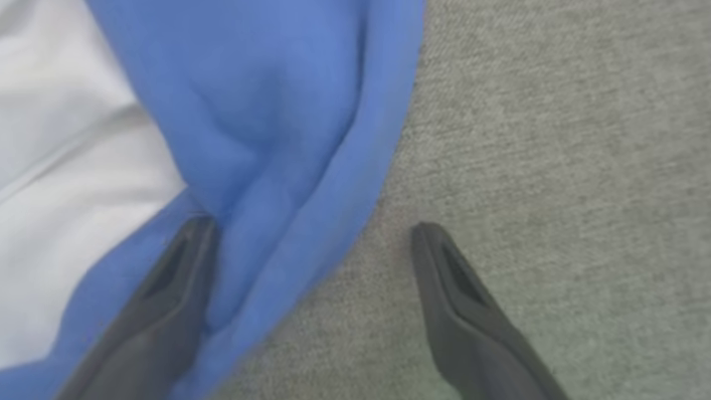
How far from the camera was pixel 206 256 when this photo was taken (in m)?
0.096

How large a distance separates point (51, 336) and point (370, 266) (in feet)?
0.244

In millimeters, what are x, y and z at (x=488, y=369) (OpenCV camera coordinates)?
(19, 24, 75)

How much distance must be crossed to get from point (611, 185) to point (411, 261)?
4.5 cm

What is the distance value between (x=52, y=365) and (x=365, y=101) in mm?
89

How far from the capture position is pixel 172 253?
0.303ft

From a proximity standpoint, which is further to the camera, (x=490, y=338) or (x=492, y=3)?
(x=492, y=3)

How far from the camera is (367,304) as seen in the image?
11.0cm

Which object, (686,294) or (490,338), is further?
(686,294)

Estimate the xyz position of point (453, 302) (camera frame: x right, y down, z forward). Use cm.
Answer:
(1.6, 1.7, 8.5)

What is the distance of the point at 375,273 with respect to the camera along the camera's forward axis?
110 millimetres

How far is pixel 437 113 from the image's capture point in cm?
10.9

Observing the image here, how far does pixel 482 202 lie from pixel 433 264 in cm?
2.4

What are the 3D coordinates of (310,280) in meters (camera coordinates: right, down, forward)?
(-0.009, 0.016, 0.099)

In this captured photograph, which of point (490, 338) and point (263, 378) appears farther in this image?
point (263, 378)

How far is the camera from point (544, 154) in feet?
0.362

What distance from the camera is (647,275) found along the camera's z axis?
0.366 ft

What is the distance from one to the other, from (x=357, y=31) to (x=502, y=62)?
3.2cm

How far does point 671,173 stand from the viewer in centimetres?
11.1

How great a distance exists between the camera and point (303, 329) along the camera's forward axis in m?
0.110

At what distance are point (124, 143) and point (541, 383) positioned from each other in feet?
0.302
